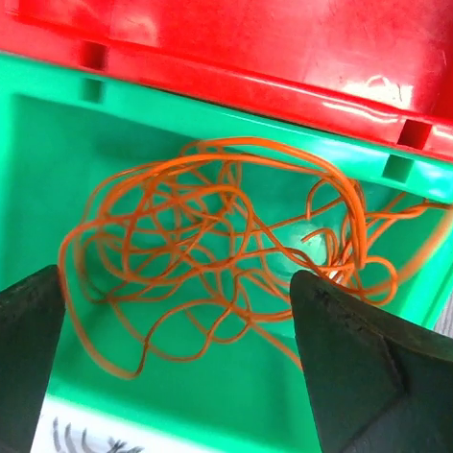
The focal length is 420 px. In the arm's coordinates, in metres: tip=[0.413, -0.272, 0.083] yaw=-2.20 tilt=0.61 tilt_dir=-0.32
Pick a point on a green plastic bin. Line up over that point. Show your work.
Green plastic bin: at (77, 126)
Spot straight below the gripper: (200, 231)
Offset right in the image ~ -0.050 m
Offset up in the image ~ 0.049 m
Image right, in the arm's axes = (cos(yaw), sin(yaw)) = (cos(-2.20), sin(-2.20)) = (-0.589, -0.808)
Image up, in the arm's axes = (-sin(yaw), cos(yaw)) = (0.808, -0.589)
Move = offset right * image right + offset up * image up = -0.050 * (-0.589, -0.808) + 0.049 * (0.808, -0.589) = (0.069, 0.012) m
Goal = tip + move = (0.413, -0.272) + (0.069, 0.012) = (0.482, -0.260) m
Length of the move = sqrt(0.069**2 + 0.012**2) = 0.070 m
Lined up to begin with (within 0.02 m)? 0.070 >= 0.02, so no
